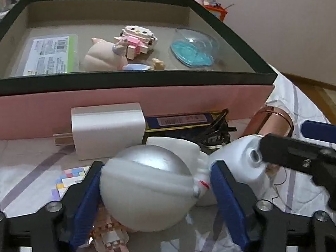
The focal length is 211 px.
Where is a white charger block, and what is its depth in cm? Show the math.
Position in the image: (107, 128)
Endpoints: (71, 134), (145, 128)
Size in pixels = √((145 - 71)² + (134 - 128)²) = 74 px
Real size ≈ 4.9 cm
Distance = focal length × real size / size in pixels = 211 × 4.9 / 74 = 14.0 cm
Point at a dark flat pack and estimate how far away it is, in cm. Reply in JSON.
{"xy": [182, 121], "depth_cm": 17.2}
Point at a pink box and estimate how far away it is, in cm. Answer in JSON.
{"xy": [25, 111], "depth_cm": 12.7}
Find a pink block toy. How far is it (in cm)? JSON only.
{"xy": [110, 234], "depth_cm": 9.9}
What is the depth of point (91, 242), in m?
0.103
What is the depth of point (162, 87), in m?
0.151
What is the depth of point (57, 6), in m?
0.274
